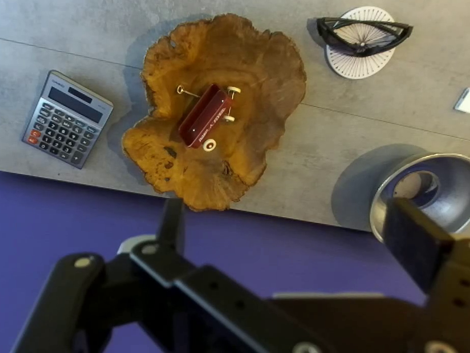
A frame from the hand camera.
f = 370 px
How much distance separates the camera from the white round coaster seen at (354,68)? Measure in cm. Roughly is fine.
I'd say 57 centimeters.
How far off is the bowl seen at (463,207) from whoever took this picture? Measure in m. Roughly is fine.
Roughly 0.66 meters.
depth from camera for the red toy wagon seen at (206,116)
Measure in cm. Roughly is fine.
Depth: 55 centimeters.
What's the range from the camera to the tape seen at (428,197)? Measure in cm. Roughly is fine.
68 centimeters or so.
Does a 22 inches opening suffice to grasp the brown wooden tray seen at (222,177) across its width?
yep
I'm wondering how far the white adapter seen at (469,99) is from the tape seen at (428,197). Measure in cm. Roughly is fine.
The distance is about 18 centimeters.
